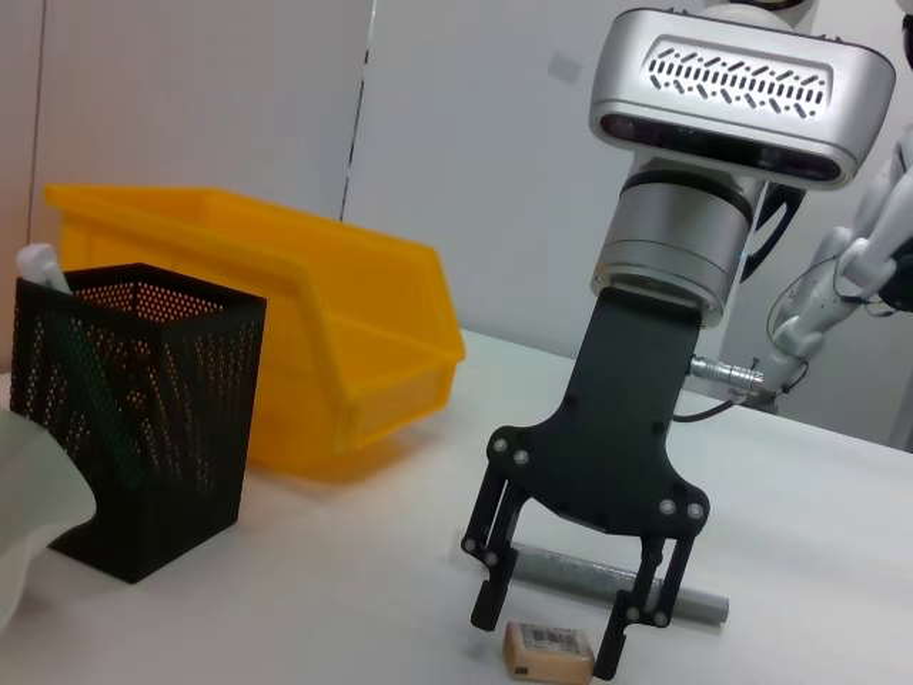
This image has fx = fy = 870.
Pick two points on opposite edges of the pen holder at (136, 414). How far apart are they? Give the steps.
True span ≈ 13.9 cm
Opposite edges: (107, 573), (145, 265)
Span in the image = √((145 - 107)² + (573 - 265)²) = 310 px
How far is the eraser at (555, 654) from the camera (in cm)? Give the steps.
True span ≈ 3.6 cm
Opposite edges: (502, 648), (594, 660)
Span in the image = √((594 - 502)² + (660 - 648)²) = 93 px
Distance from the camera = focal length × true span / span in the image = 870 × 3.6 / 93 = 33.7 cm
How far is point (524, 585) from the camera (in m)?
0.41
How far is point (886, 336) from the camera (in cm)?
233.7
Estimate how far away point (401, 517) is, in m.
0.45
